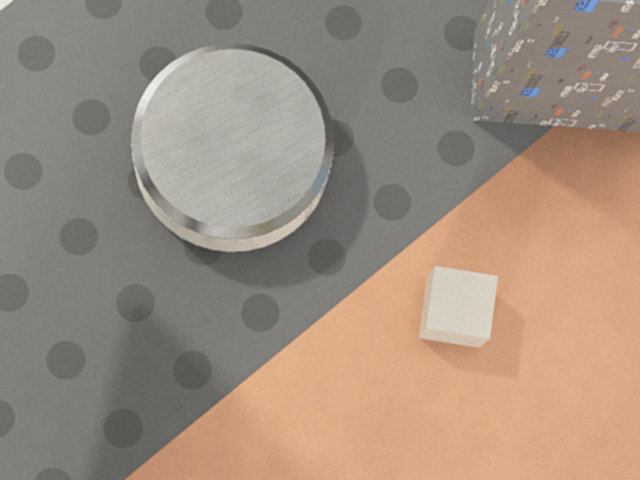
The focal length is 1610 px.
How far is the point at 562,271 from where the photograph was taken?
27.69 inches

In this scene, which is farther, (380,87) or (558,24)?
(380,87)

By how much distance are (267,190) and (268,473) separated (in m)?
0.119

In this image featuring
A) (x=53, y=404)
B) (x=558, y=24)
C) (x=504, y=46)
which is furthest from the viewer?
(x=53, y=404)

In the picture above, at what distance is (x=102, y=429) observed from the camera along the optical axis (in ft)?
2.220

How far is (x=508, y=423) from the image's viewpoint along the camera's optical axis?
27.08 inches

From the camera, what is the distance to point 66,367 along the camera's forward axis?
68.1 cm

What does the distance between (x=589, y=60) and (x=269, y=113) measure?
0.136m

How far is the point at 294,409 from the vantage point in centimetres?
68.3

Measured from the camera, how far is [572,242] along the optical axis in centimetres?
70.6

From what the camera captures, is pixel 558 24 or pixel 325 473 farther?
pixel 325 473

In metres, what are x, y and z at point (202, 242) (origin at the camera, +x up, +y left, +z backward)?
(-0.001, 0.050, -0.682)

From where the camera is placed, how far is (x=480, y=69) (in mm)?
695

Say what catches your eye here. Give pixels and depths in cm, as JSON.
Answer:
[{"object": "block", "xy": [458, 307], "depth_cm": 67.0}]

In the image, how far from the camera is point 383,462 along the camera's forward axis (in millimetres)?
681

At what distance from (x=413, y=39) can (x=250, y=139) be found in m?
0.100

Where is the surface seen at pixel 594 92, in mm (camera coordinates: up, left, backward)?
(61, -114, -666)

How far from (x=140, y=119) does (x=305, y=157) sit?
71 millimetres
